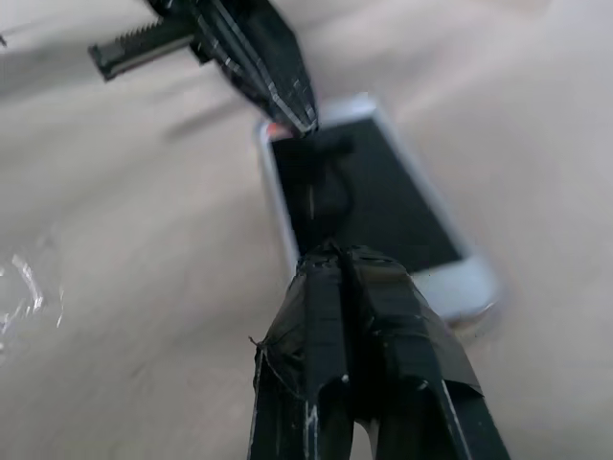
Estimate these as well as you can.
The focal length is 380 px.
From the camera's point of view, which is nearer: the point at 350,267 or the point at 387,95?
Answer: point at 350,267
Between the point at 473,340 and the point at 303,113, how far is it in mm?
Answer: 96
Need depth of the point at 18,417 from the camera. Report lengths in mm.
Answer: 112
